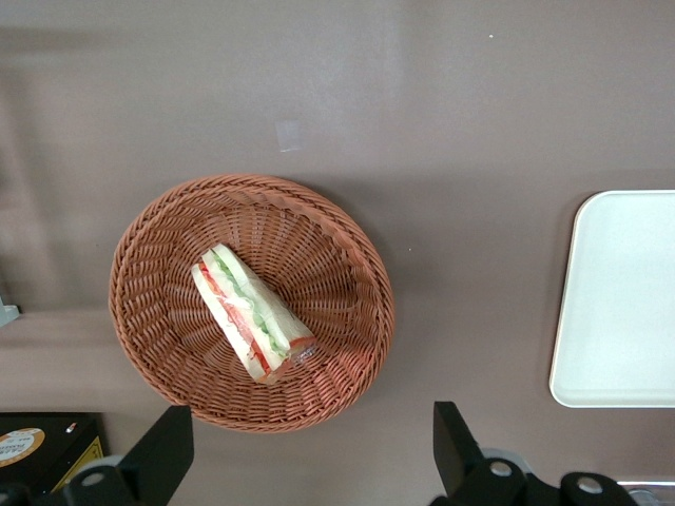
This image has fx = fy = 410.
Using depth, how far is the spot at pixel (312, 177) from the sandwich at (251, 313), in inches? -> 6.2
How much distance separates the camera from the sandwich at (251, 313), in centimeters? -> 38.2
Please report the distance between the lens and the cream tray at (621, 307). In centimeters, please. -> 46.2
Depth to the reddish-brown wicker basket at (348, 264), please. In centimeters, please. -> 44.5
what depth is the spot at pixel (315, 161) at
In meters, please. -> 0.430
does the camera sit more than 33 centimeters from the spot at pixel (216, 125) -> yes
